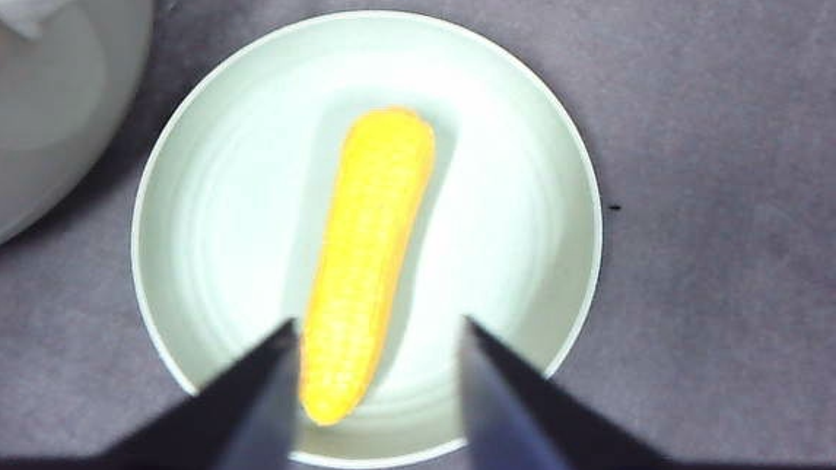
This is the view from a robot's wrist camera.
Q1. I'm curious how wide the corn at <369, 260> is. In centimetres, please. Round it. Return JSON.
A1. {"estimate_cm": 4}

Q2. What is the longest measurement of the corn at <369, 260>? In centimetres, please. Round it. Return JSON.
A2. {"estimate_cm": 13}

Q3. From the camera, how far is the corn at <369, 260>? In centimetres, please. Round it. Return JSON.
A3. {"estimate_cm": 26}

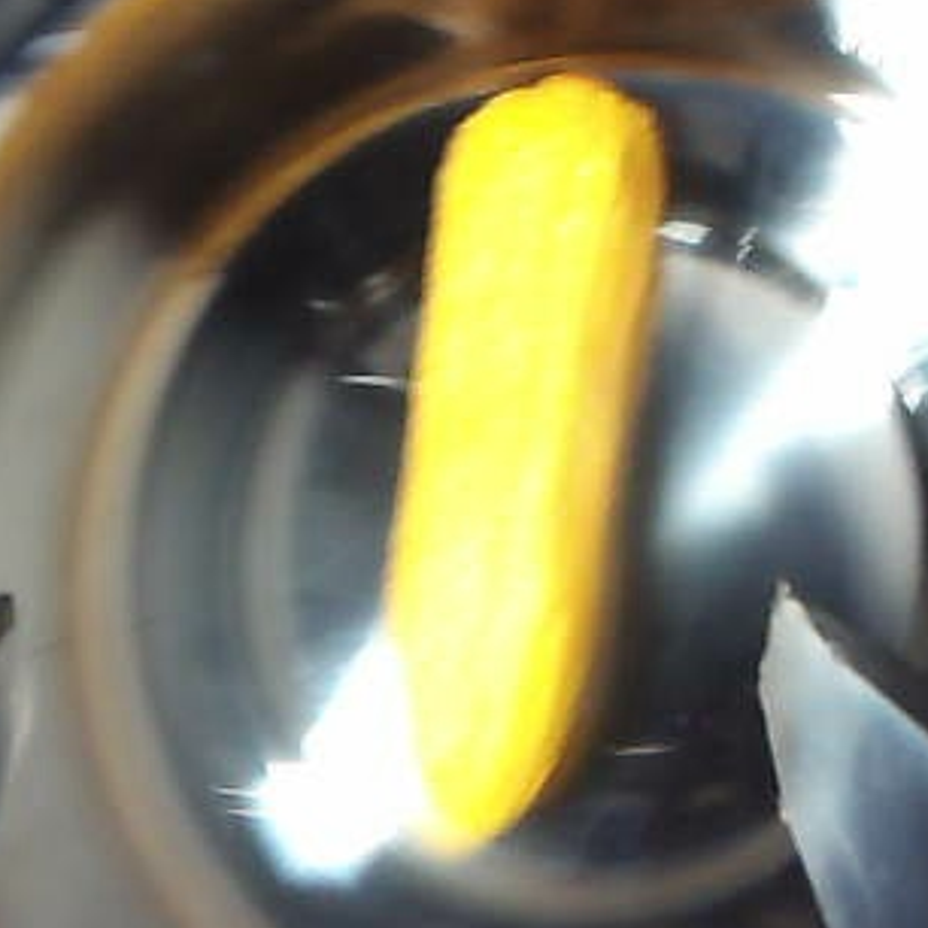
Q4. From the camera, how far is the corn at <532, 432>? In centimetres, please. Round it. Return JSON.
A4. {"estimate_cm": 22}

